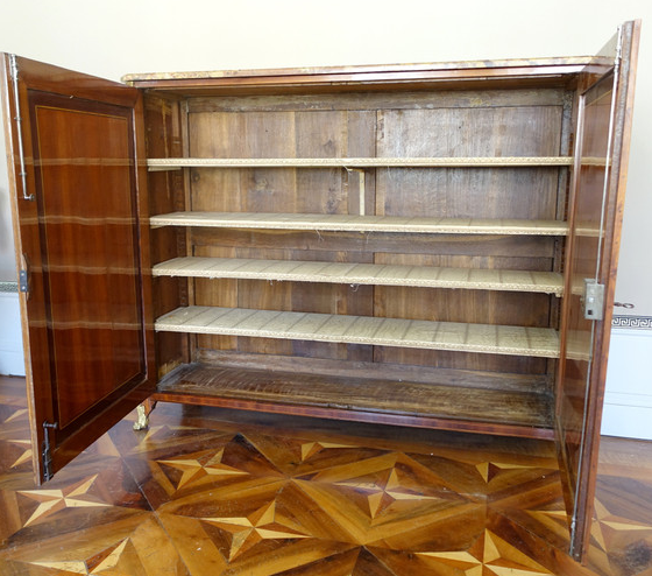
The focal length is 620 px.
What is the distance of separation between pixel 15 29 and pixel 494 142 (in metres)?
1.95

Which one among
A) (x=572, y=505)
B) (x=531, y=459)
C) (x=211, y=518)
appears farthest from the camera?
(x=531, y=459)

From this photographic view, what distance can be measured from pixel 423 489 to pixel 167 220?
1146mm

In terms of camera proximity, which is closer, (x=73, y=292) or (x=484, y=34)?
(x=73, y=292)

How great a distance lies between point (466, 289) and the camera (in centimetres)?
217

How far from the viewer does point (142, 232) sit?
6.51 ft

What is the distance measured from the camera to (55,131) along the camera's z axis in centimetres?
153

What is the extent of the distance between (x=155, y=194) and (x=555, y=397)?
1467mm

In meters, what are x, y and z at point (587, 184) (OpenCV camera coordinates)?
(0.62, -0.24, 1.47)

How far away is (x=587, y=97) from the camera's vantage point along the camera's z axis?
5.13ft

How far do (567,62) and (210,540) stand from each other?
60.6 inches

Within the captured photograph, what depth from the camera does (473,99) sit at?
202cm

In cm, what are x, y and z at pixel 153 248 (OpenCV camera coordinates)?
(-59, -13, 213)

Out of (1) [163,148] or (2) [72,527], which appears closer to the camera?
(2) [72,527]

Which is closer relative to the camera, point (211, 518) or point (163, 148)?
point (211, 518)

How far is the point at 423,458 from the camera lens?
199cm

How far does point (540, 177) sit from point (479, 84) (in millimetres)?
375

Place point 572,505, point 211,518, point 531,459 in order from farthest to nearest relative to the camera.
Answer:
point 531,459 → point 211,518 → point 572,505

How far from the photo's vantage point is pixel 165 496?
1.76 meters

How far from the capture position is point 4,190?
103 inches

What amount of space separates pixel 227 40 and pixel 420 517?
176 centimetres

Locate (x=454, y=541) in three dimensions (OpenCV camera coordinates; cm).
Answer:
(32, 63, 156)

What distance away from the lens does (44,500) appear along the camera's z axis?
1.75 m
